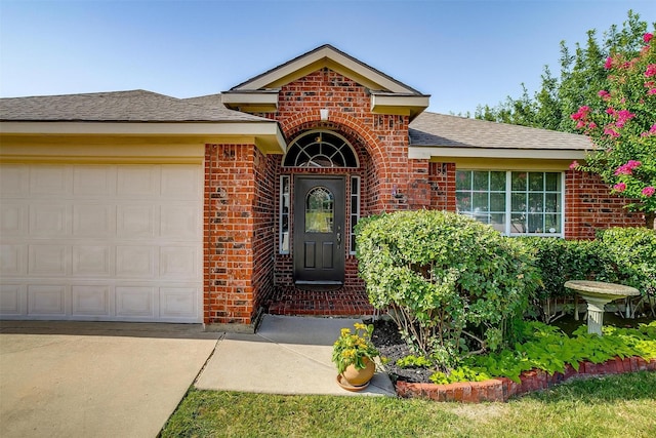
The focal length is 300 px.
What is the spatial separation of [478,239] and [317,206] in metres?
4.17

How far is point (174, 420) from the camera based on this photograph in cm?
257

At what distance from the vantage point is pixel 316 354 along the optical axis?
389 cm

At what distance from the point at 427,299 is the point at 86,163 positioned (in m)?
5.37

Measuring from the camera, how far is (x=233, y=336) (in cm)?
435

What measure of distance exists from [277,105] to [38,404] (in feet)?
17.0

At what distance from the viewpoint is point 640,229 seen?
18.7 feet

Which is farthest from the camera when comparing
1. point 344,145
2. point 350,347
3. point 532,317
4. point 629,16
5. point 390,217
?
point 629,16

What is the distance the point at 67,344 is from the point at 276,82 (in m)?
5.24

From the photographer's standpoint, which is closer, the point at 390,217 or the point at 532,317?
the point at 390,217

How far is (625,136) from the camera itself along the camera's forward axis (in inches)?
227

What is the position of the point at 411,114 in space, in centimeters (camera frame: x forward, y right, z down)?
(598, 165, -206)

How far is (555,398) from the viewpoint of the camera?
3.10 metres

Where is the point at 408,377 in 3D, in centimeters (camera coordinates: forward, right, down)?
(331, 88, 173)

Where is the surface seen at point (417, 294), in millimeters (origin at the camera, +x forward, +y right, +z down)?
(3365, 993, 840)

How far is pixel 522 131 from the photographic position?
7480 millimetres

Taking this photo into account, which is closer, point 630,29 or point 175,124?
point 175,124

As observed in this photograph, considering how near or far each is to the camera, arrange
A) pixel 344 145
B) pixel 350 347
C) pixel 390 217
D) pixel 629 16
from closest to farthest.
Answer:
pixel 350 347
pixel 390 217
pixel 344 145
pixel 629 16

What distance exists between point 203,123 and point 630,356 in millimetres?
6314

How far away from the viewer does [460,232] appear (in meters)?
3.44

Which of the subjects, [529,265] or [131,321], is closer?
[529,265]

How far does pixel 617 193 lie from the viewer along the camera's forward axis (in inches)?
238

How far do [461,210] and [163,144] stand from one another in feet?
19.0
